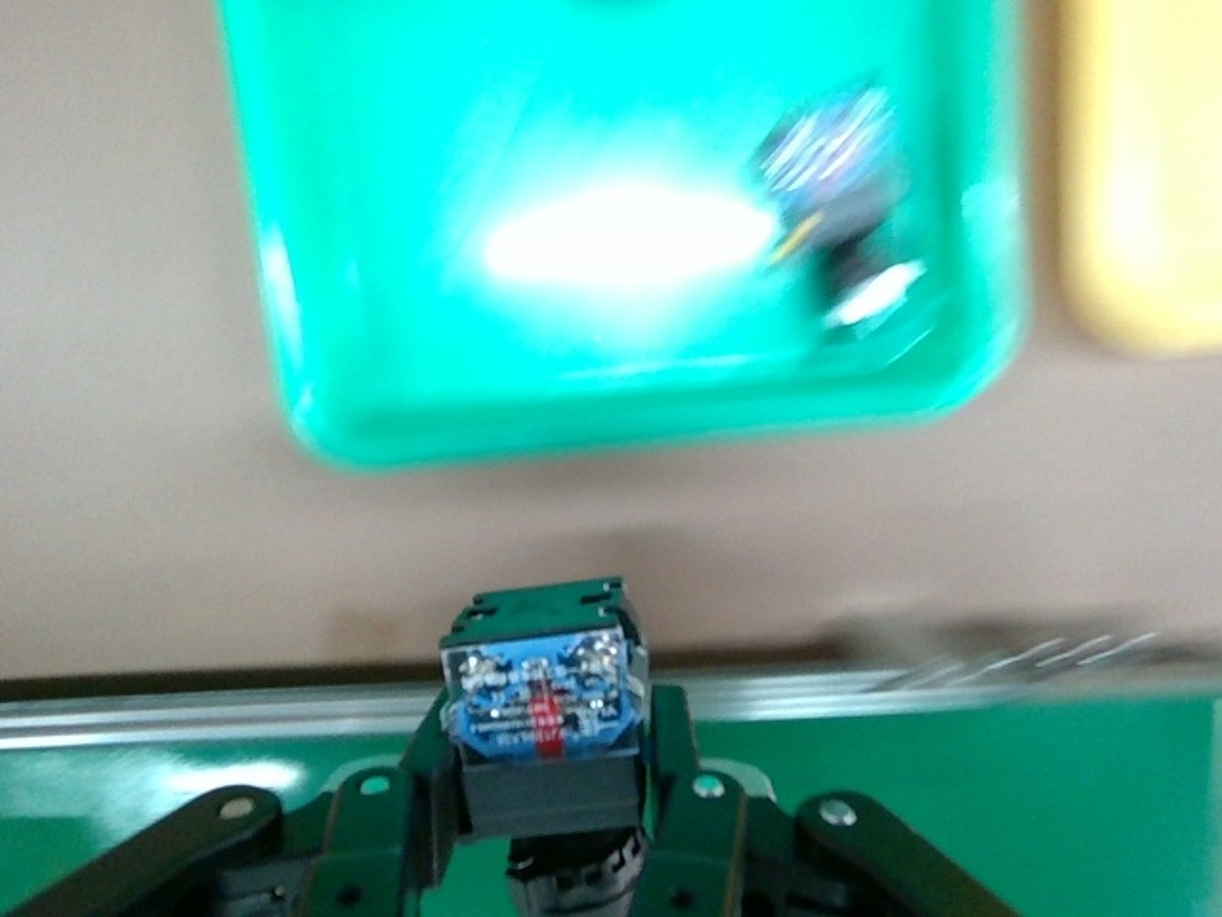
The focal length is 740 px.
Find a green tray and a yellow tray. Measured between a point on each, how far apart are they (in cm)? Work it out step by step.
Green tray: at (417, 128), depth ~ 26.7 cm
Yellow tray: at (1142, 62), depth ~ 25.6 cm
Gap in the image plane ~ 25.7 cm
Depth gap = 26.7 - 25.6 = 1.1 cm
Straight-line distance = sqrt(gap in the image plane**2 + depth gap**2) = sqrt(25.7**2 + 1.1**2) = 25.7 cm
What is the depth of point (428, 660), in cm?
29.9
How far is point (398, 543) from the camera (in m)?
0.292
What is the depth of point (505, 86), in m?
0.264
